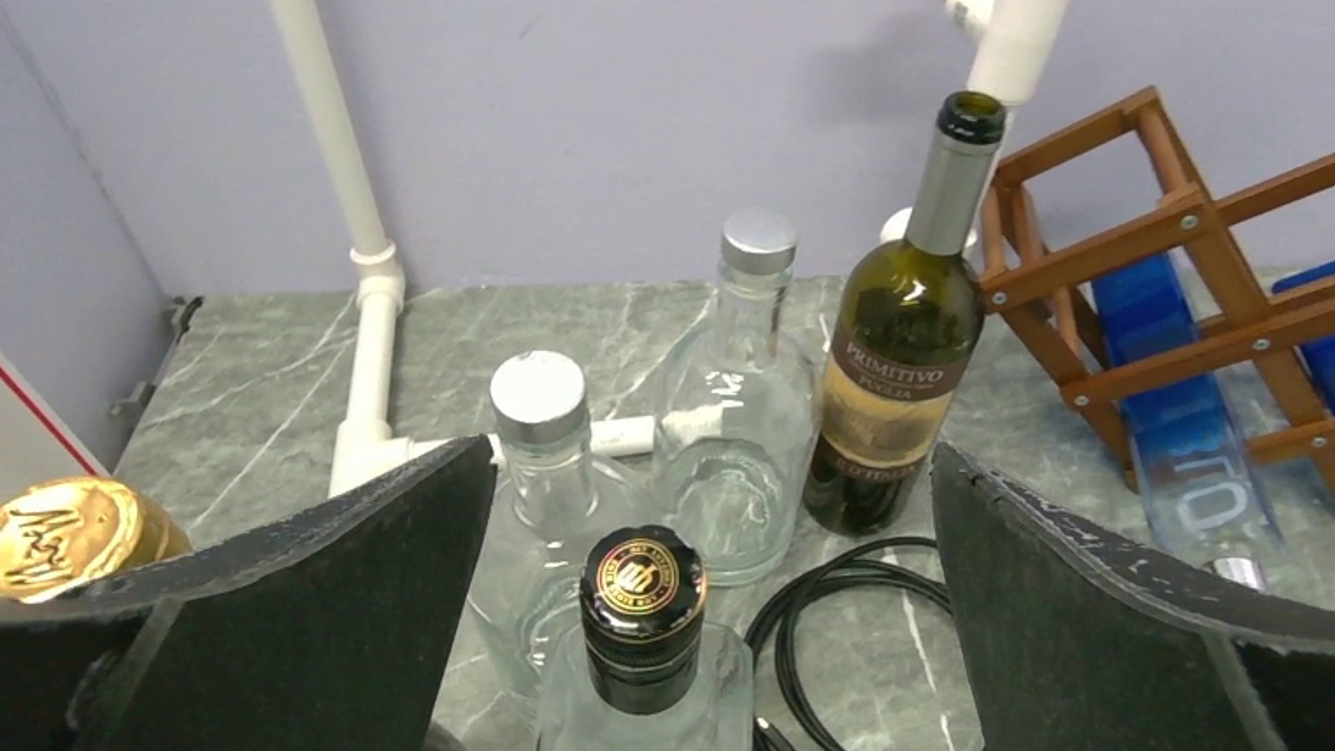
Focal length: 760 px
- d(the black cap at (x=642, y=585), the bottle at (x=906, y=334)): 23.4 cm
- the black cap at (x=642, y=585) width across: 2.7 cm
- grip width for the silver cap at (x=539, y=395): 3.1 cm
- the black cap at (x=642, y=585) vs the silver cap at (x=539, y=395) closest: The black cap
